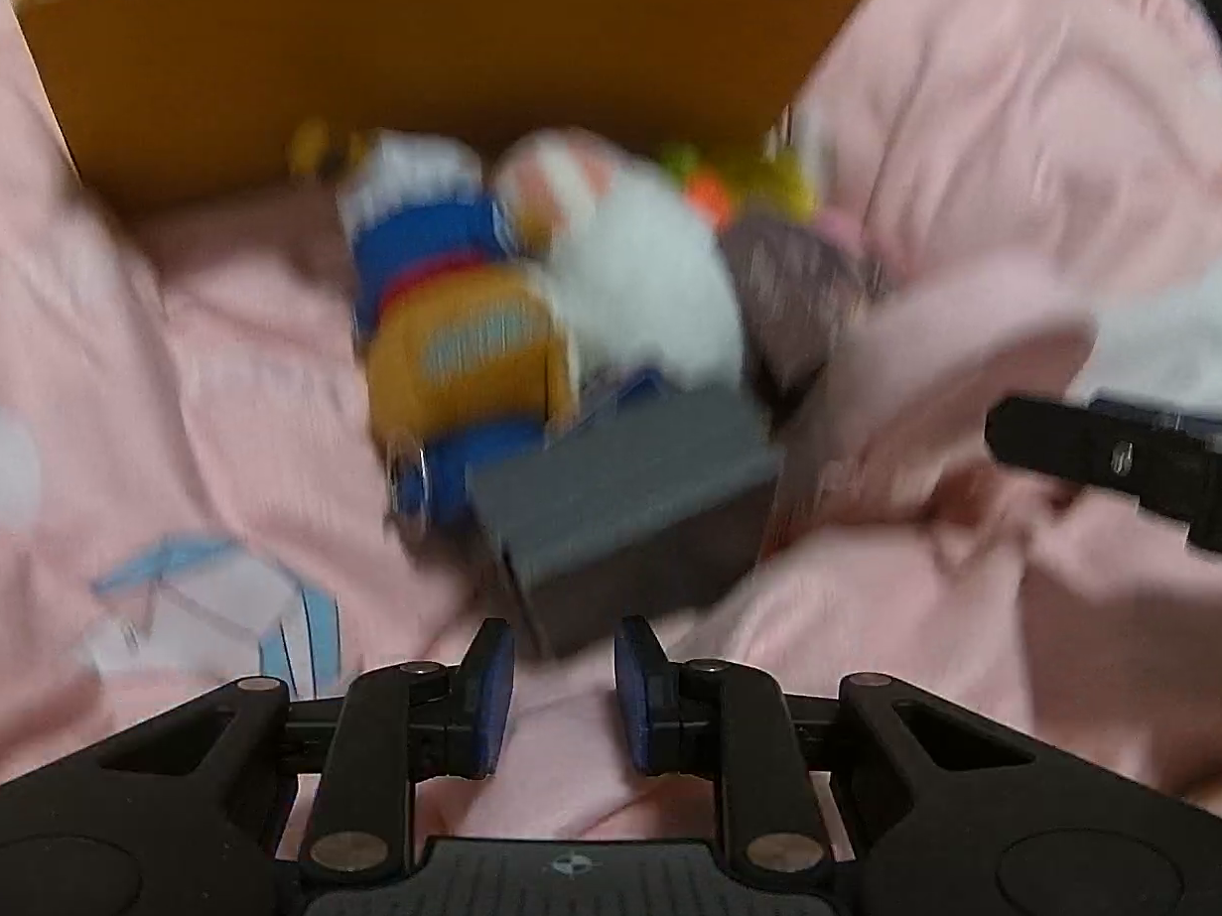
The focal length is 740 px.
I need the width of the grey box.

Roughly 0.072 m

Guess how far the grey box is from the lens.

Roughly 0.166 m

